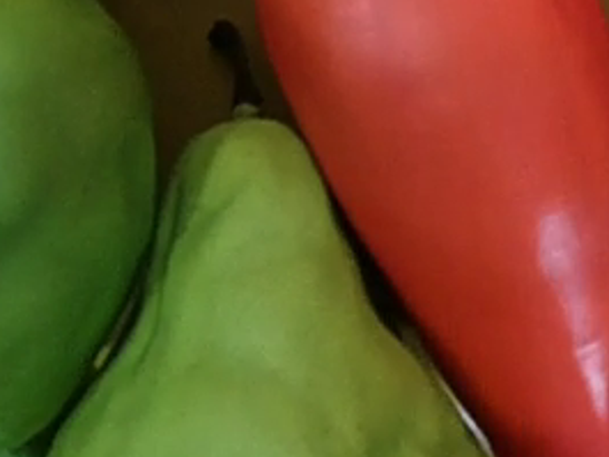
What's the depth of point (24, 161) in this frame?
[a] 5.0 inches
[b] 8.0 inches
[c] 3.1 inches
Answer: c
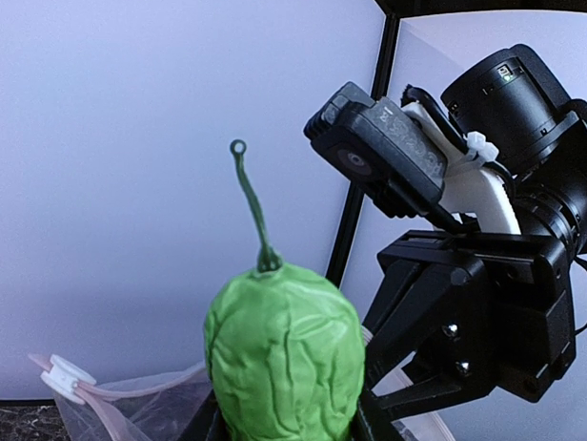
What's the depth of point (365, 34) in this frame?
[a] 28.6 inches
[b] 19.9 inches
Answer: a
